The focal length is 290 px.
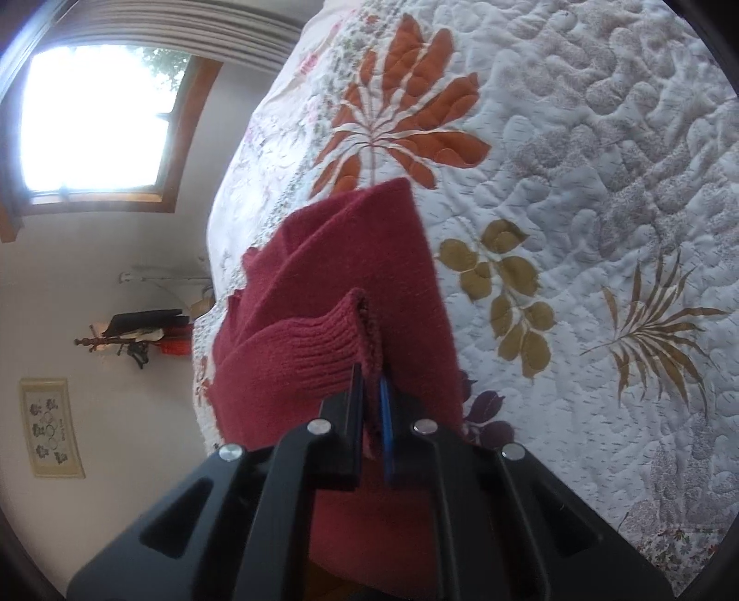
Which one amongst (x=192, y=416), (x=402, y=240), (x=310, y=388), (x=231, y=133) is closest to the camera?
(x=402, y=240)

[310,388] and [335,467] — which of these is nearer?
[335,467]

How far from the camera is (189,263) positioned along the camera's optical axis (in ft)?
8.17

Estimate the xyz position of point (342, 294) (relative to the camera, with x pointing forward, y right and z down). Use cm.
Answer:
(15.6, -1.6, -0.4)

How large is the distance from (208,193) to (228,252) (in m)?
1.15

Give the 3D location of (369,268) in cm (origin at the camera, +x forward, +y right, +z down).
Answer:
(14.6, -0.1, -1.7)

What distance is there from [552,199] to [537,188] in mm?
10

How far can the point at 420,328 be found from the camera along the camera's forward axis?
0.14 meters

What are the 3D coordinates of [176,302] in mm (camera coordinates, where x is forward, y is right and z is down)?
(2433, -2006, 15)

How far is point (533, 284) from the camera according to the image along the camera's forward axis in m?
0.15

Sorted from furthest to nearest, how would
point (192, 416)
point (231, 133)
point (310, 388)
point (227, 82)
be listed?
1. point (192, 416)
2. point (231, 133)
3. point (227, 82)
4. point (310, 388)

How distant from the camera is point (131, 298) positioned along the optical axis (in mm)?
2045

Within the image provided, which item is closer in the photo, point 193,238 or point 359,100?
point 359,100

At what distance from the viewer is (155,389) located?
1954mm

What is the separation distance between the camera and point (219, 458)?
66mm

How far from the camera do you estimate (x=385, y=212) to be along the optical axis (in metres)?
0.14

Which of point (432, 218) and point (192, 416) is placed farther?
point (192, 416)

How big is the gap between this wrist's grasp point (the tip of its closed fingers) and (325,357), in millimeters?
38

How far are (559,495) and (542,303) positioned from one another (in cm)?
12.2

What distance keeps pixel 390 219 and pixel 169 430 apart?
2.80 metres

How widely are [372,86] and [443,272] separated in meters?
0.15

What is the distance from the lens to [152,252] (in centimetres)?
213.0

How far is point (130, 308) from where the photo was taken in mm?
2014

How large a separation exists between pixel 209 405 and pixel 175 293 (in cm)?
259.7

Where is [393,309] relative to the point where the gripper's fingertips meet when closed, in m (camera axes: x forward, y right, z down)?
(0.018, 0.010, -0.032)

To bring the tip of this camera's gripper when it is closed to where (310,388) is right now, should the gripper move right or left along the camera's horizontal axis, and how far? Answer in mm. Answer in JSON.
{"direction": "left", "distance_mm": 40}

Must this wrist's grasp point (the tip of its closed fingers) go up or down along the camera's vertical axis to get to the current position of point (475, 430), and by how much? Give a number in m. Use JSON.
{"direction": "down", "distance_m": 0.040}
